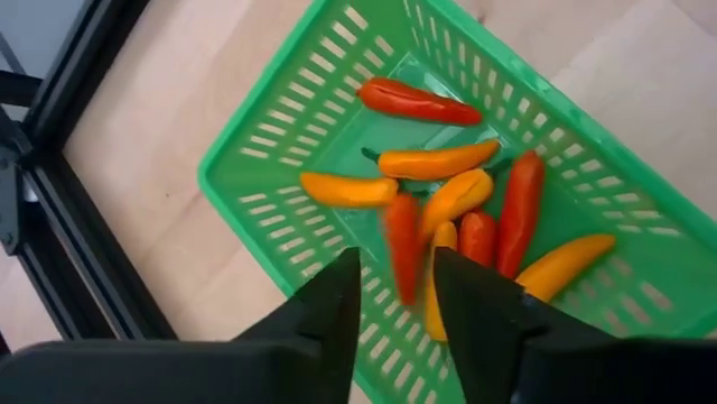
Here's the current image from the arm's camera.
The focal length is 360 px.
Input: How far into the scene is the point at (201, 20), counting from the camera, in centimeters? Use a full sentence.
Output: From where the picture was taken, the point at (201, 20) is about 21.4 cm away.
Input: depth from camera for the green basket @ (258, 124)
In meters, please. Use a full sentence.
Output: Measured from the camera, the green basket @ (258, 124) is 0.146 m away.
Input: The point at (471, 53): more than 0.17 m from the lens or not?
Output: no
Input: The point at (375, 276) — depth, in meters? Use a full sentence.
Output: From the lens, the point at (375, 276) is about 0.178 m away.
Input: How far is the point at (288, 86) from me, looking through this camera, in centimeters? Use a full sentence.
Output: From the viewpoint of this photo, the point at (288, 86) is 14.1 cm away.
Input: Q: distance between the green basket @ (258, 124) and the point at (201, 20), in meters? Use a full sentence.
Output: The real-world distance between the green basket @ (258, 124) and the point at (201, 20) is approximately 0.116 m.
